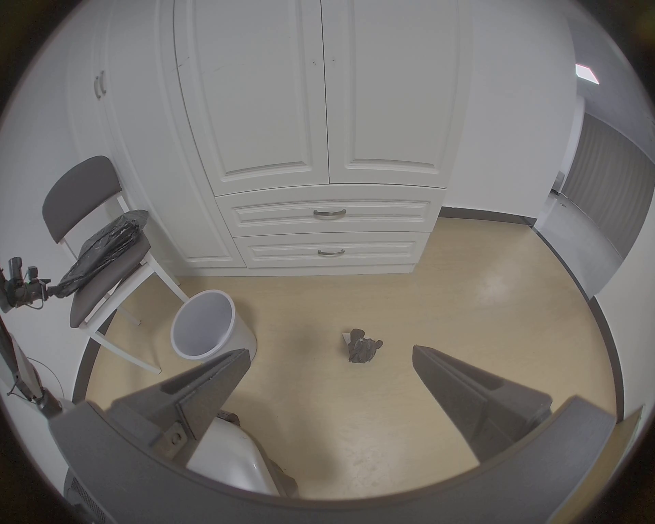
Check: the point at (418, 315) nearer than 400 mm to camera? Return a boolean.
false
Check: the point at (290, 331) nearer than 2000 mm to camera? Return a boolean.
true
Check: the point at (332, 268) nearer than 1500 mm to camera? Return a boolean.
true
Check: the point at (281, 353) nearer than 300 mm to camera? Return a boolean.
false
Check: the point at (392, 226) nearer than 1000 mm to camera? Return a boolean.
true
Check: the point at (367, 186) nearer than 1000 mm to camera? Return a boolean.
true
